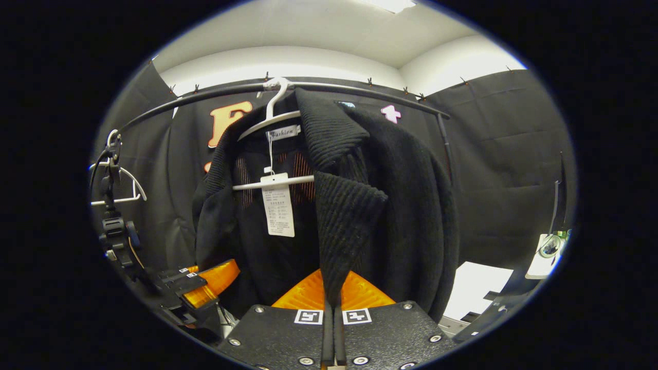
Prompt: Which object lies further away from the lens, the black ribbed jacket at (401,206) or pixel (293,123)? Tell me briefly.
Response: Pixel (293,123), it's more distant.

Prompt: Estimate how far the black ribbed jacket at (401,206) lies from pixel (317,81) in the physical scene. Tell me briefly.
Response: About 1.441 metres.

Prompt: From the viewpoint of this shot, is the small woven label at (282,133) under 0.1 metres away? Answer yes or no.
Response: no

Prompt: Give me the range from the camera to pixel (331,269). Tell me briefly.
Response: 0.094 metres from the camera.

